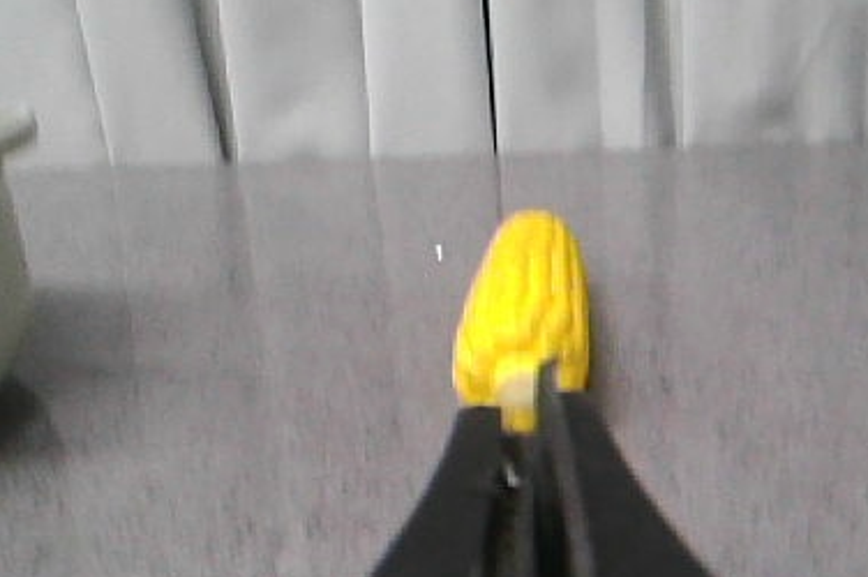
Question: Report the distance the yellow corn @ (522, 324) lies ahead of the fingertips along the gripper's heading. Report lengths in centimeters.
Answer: approx. 26.1 centimeters

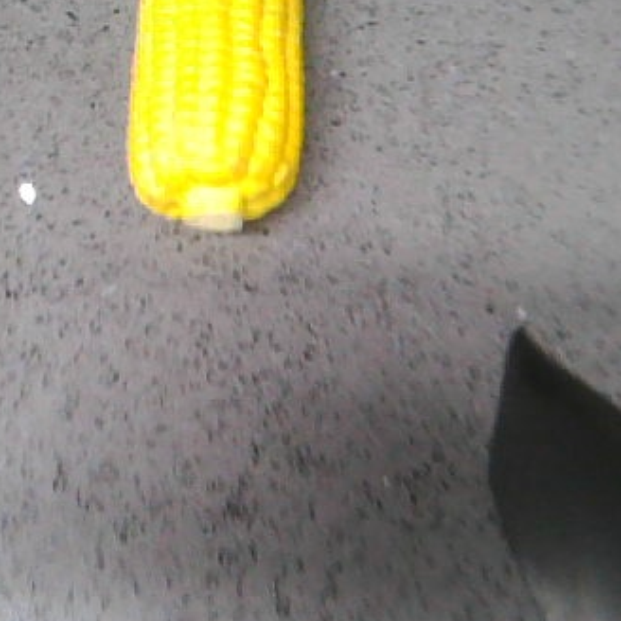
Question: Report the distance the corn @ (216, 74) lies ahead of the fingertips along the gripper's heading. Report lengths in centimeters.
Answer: approx. 14.8 centimeters

